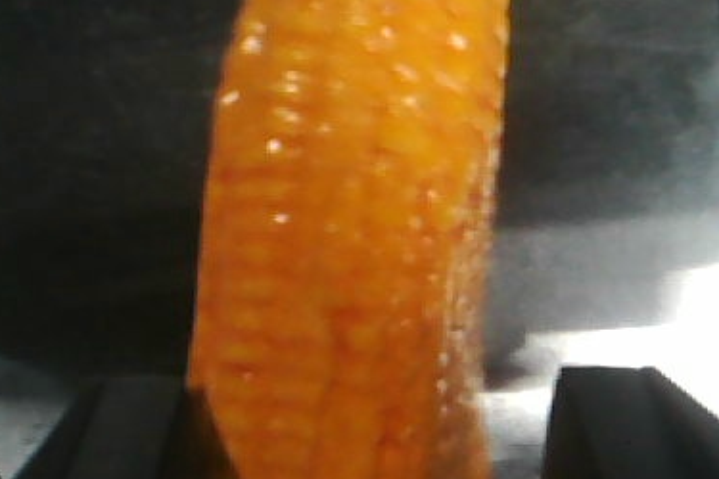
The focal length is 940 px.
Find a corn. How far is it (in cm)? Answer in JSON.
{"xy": [355, 230], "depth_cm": 10.6}
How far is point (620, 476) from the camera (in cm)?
9.4
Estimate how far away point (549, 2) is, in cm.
14.9
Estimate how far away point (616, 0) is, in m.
0.149
